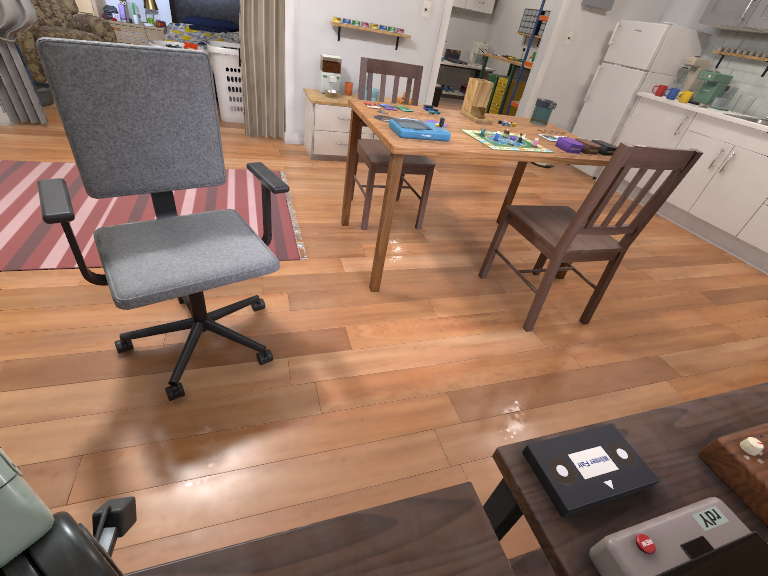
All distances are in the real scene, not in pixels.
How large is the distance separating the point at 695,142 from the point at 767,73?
825mm

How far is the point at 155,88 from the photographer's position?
1.13m

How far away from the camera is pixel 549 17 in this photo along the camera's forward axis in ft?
12.15

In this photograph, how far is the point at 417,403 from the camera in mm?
1411

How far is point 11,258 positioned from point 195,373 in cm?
115.4

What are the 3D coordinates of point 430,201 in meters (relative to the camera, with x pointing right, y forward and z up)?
(0.375, 2.986, 0.697)

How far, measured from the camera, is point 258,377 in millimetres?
1396

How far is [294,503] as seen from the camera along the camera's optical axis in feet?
3.51

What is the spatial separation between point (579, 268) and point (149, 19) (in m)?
6.23

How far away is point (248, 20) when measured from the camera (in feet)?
9.83

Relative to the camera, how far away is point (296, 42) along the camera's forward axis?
3.11 meters

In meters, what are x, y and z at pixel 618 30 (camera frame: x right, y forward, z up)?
(2.363, 3.735, 2.595)

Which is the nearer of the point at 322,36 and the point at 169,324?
the point at 169,324

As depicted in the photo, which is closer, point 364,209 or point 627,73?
point 364,209

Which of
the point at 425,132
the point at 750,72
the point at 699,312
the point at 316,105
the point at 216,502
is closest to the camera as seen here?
the point at 216,502

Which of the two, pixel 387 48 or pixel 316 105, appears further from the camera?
pixel 387 48

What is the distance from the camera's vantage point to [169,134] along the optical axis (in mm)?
1211

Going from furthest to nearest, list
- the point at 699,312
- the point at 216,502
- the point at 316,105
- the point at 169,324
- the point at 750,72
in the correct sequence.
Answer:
the point at 750,72
the point at 316,105
the point at 699,312
the point at 169,324
the point at 216,502

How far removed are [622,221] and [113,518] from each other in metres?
1.85

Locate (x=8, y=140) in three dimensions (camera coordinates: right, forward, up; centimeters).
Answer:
(-272.7, 269.2, 107.1)

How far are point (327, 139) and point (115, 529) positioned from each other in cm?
328.1

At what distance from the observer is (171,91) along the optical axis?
1159mm

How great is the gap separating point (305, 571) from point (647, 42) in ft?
15.65
